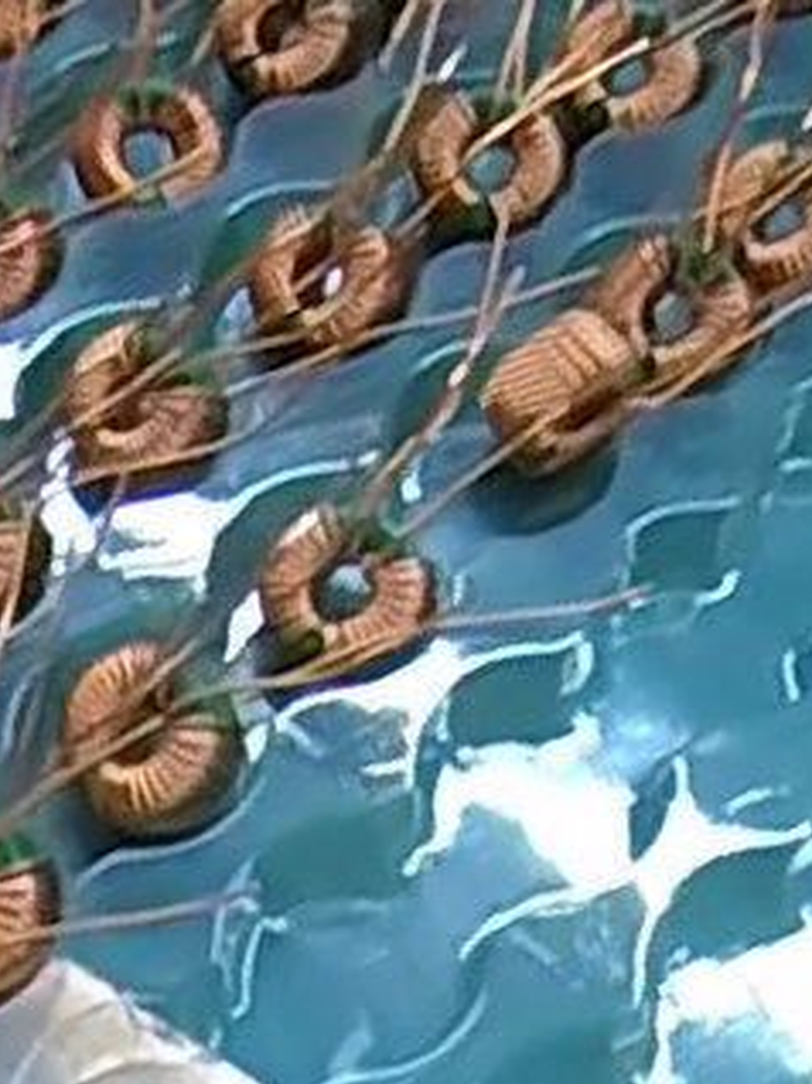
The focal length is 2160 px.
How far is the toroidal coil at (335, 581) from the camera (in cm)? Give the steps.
Edge pixels: (255, 592), (437, 592)
Real span ≈ 2.3 cm
Apparent span = 437 − 255 = 182 px
Distance from the camera = focal length × real span ÷ apparent span = 2160 × 2.3 ÷ 182 = 27.3 cm
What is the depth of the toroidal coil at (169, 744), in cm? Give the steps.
Edge pixels: (145, 638), (145, 840)
Real span ≈ 2.5 cm
Apparent span = 840 − 638 = 202 px
Distance from the camera = focal length × real span ÷ apparent span = 2160 × 2.5 ÷ 202 = 26.7 cm
